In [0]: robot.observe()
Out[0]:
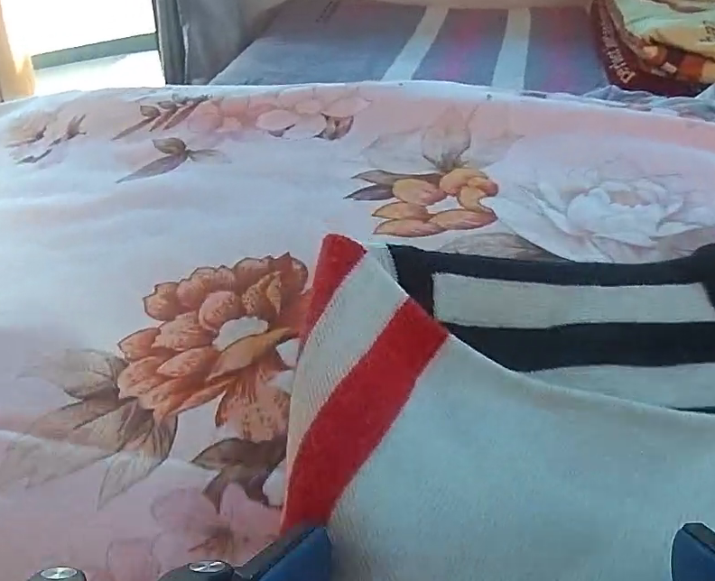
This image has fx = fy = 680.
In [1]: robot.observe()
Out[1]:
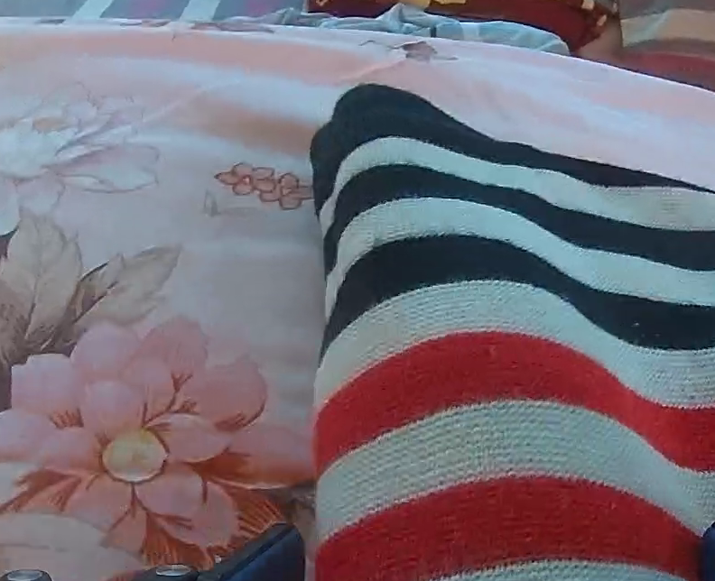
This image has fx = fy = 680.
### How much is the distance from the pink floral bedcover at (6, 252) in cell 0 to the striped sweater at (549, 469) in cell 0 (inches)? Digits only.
11.5

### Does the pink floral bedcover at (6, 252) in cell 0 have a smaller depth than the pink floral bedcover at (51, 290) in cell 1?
Nope.

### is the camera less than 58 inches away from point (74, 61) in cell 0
Nope.

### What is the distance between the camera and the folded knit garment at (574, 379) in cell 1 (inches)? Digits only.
5.2

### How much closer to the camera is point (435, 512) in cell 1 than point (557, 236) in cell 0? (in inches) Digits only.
6.6

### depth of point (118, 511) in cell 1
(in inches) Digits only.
6.4

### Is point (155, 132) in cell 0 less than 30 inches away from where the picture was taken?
Yep.

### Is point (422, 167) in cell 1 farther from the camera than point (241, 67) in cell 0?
Nope.

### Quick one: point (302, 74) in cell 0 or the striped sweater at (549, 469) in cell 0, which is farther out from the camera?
point (302, 74) in cell 0

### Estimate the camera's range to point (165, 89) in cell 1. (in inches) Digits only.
11.6

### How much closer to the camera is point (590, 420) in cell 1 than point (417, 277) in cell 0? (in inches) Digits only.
4.3

